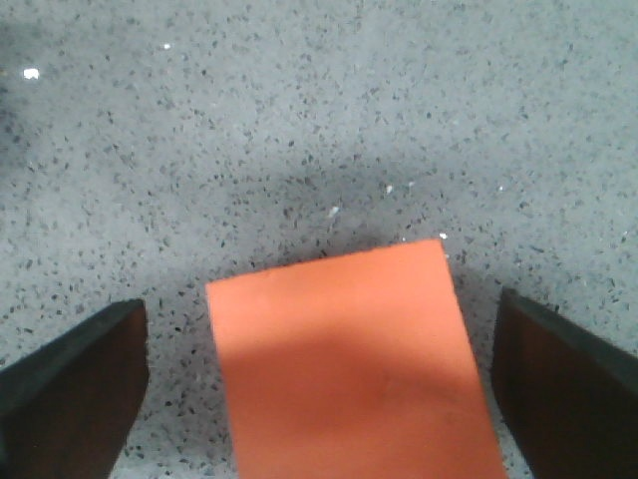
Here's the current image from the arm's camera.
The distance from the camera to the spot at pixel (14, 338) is 16.1 cm.
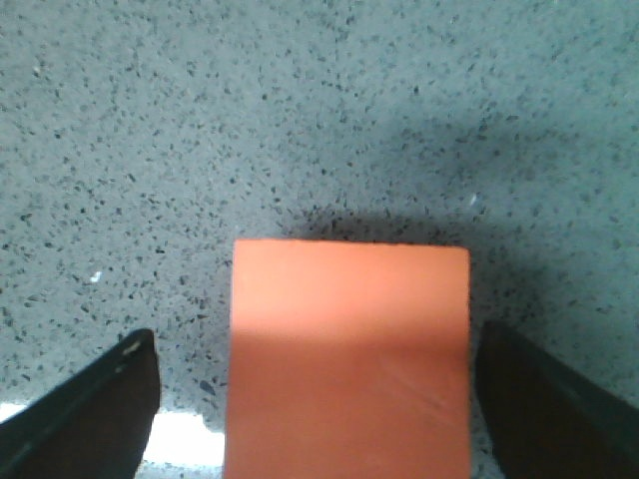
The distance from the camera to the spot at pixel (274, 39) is 20.1 cm.
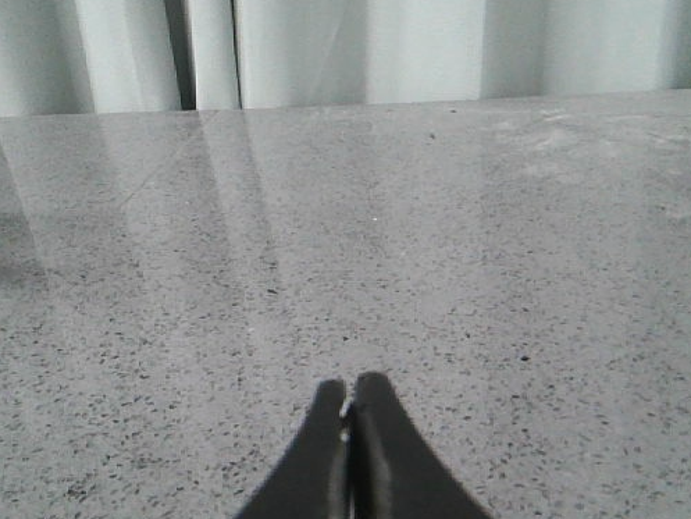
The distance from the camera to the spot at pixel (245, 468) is 23.1 cm.
